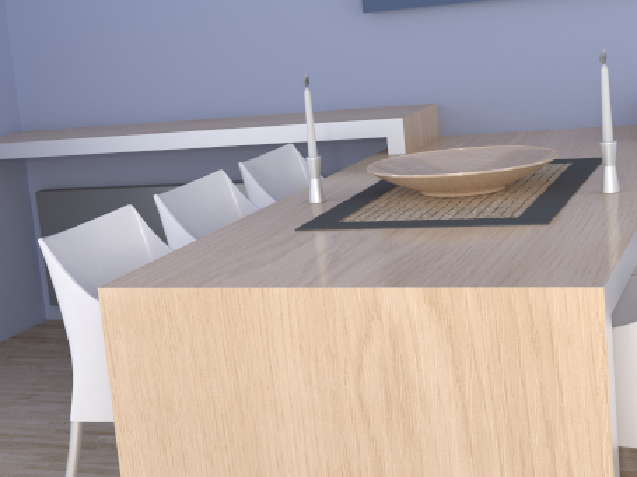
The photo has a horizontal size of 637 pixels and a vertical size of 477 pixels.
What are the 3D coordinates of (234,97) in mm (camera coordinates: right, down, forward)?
(-332, -558, 4887)

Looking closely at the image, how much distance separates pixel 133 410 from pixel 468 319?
743 mm

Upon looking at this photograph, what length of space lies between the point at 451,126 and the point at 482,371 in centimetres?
243

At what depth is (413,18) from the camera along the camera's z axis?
4.59m

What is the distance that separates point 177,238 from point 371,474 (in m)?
1.09

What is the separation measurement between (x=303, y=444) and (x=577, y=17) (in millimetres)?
2449

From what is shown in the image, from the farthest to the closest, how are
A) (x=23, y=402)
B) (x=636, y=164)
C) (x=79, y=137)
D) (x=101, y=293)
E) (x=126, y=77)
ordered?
(x=126, y=77), (x=79, y=137), (x=23, y=402), (x=636, y=164), (x=101, y=293)

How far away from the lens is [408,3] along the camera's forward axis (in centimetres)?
451

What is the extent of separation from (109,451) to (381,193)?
1128 mm

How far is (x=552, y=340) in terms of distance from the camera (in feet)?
7.33

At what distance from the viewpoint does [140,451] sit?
2.58 meters

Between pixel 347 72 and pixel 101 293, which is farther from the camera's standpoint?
pixel 347 72

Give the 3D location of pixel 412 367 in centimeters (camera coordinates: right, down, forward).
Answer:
(17, 24, 234)

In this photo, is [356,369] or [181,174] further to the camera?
[181,174]

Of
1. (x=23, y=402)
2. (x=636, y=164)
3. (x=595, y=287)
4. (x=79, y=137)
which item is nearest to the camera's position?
(x=595, y=287)

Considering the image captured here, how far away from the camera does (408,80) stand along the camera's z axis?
4640mm

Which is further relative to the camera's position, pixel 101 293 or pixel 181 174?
pixel 181 174

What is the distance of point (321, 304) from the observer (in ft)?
7.78

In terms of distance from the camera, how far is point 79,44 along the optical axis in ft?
16.6

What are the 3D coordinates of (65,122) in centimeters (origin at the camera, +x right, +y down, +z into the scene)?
(-107, -49, 517)

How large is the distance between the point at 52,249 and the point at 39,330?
246cm

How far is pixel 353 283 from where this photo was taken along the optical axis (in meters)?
2.38

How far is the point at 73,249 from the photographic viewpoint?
9.76 ft
